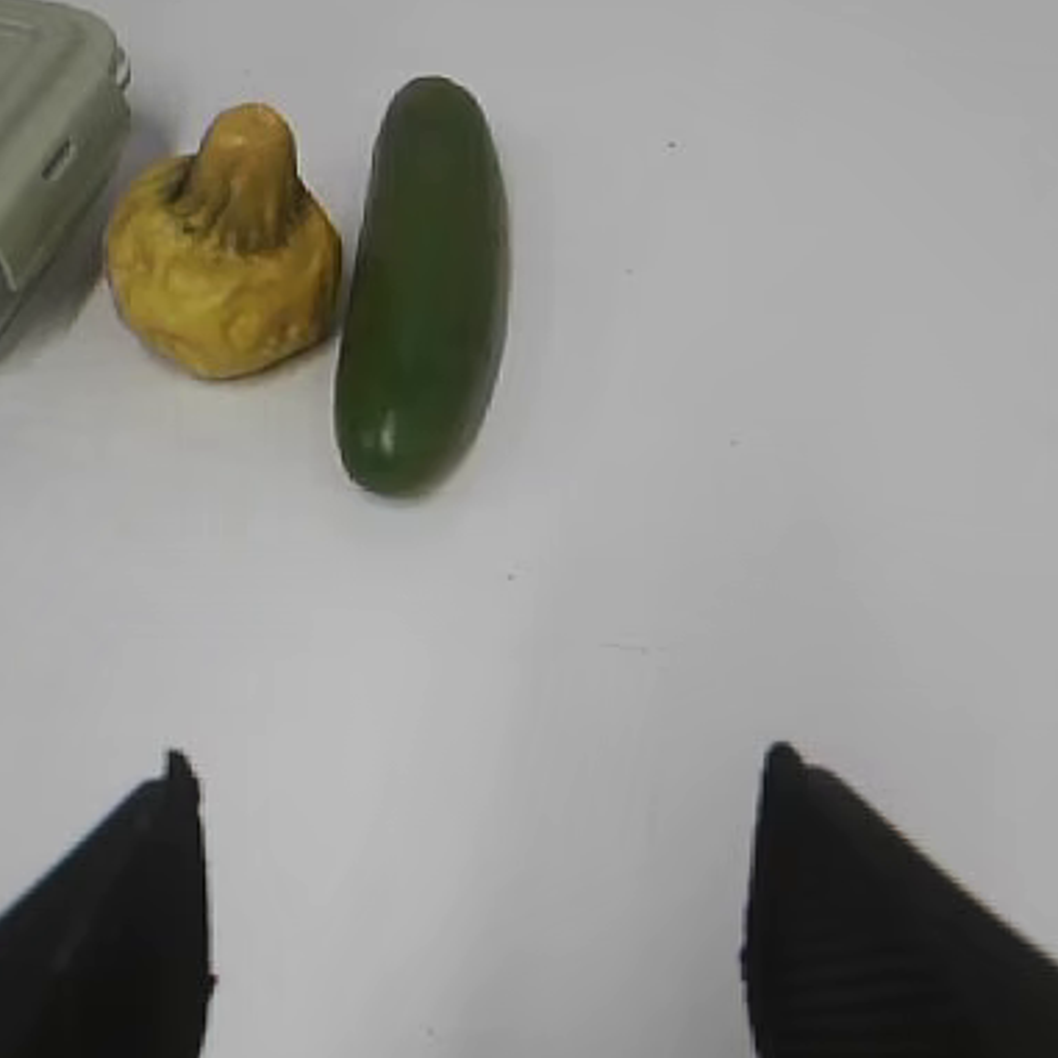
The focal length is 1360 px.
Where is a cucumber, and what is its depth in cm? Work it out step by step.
Pixel: (420, 348)
Endpoints: (353, 276), (506, 302)
Size in pixels = sqrt((506 - 353)^2 + (302 - 276)^2) = 155 px
Real size: about 5.0 cm
Distance from the camera = focal length * real size / size in pixels = 1360 * 5.0 / 155 = 43.9 cm
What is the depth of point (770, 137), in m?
0.525
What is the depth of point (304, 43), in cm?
54.9
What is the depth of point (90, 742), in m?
0.371
